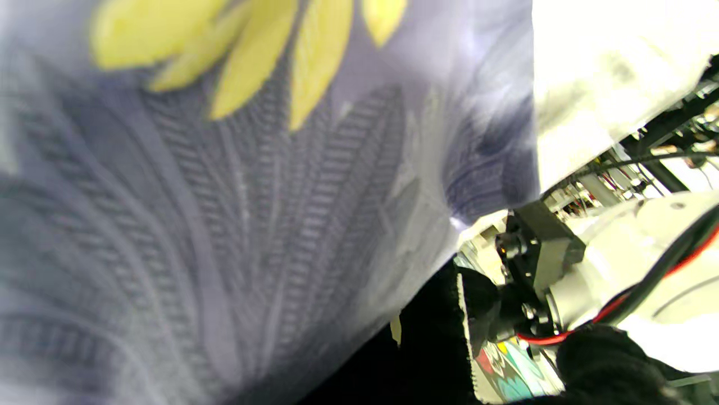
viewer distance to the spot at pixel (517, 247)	18.2 cm
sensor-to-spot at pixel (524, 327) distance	19.9 cm
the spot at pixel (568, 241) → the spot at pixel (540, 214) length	2.1 cm
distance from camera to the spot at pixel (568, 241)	17.0 cm
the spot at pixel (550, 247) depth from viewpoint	16.8 cm
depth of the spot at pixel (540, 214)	18.2 cm
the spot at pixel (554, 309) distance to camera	18.8 cm
